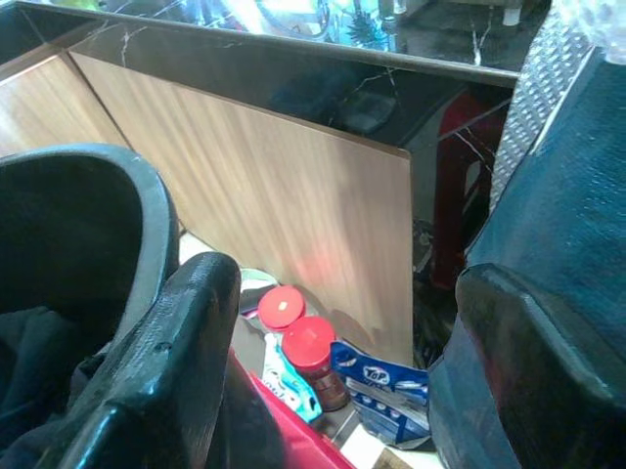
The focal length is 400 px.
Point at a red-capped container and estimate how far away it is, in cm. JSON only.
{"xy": [281, 305], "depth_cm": 89.1}
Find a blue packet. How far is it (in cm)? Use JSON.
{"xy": [387, 391], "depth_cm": 74.1}
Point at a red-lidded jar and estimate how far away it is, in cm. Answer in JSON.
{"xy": [307, 339], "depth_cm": 81.7}
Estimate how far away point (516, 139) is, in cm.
27.2
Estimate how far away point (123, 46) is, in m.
0.695
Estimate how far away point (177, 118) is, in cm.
76.4
